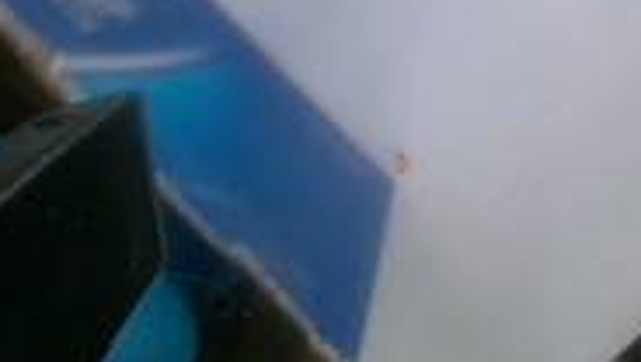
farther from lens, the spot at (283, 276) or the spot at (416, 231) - the spot at (416, 231)
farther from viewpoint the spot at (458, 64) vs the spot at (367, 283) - the spot at (458, 64)
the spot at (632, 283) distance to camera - 35.3 centimetres
